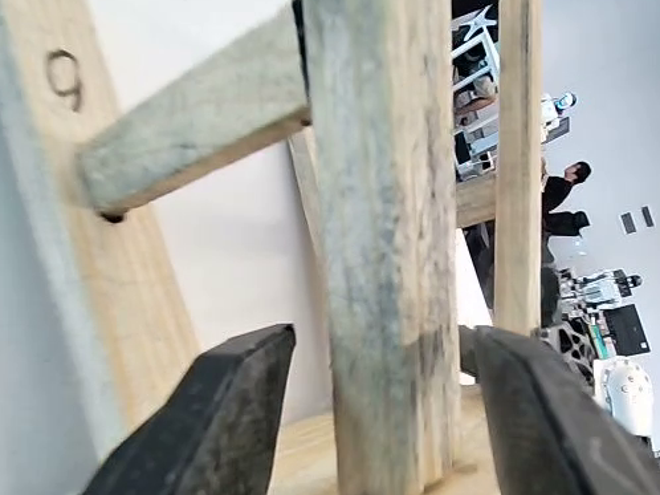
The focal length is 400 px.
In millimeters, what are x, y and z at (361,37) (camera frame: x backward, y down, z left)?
(-94, -45, -7)

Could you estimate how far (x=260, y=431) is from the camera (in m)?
0.07

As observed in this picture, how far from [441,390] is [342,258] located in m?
0.04

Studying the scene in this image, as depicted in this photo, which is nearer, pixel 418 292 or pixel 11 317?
pixel 418 292

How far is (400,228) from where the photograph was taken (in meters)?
0.09

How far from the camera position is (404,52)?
0.10 metres

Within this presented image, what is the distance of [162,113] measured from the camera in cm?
13.1

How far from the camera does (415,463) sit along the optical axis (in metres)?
0.08

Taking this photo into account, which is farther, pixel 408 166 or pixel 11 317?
pixel 11 317

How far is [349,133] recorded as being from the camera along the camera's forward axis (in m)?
0.09

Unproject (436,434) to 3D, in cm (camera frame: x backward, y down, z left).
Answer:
(-8.8, 4.4, -2.5)

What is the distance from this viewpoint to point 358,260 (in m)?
0.09

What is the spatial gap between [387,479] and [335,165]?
71 millimetres

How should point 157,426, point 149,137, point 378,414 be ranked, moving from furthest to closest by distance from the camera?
point 149,137 → point 378,414 → point 157,426

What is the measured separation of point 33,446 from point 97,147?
4.08 inches

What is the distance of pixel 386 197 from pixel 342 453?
0.06 meters

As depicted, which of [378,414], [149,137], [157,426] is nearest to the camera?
[157,426]

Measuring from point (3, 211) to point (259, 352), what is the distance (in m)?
0.14

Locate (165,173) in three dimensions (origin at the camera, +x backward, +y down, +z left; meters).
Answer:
(-0.129, -0.021, 0.049)

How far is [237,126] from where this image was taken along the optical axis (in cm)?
11.9

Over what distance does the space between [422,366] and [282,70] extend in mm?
82

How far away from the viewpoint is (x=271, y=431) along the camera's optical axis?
7.6 centimetres
